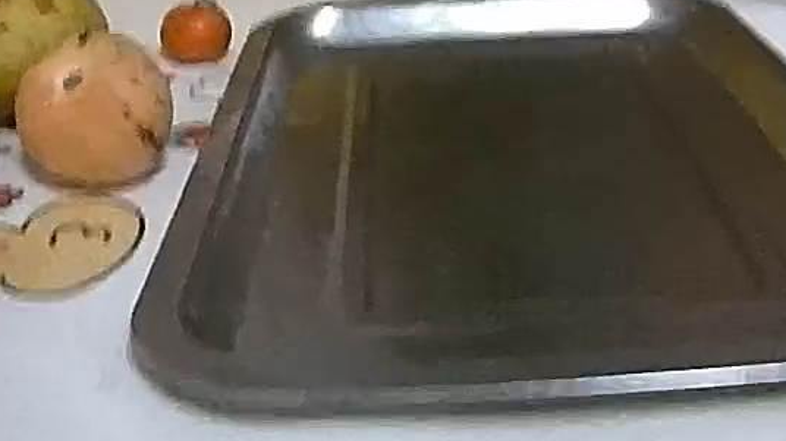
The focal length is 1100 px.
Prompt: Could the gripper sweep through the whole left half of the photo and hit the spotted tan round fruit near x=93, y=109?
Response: yes

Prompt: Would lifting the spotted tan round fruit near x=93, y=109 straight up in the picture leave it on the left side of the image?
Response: yes

